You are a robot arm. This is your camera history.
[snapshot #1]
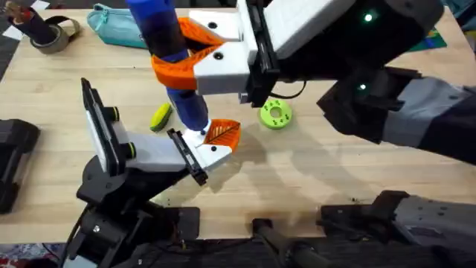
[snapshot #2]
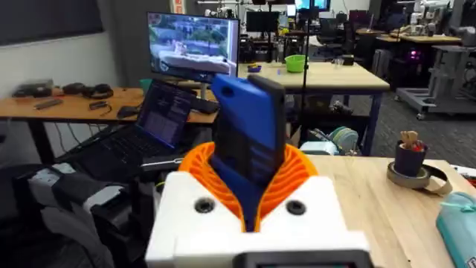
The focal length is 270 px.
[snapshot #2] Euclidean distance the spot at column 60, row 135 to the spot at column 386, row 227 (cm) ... 281
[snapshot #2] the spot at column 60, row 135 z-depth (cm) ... 255
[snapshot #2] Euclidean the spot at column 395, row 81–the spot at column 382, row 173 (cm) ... 437
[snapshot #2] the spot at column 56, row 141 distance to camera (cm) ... 251
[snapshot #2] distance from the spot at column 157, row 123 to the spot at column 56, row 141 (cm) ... 206
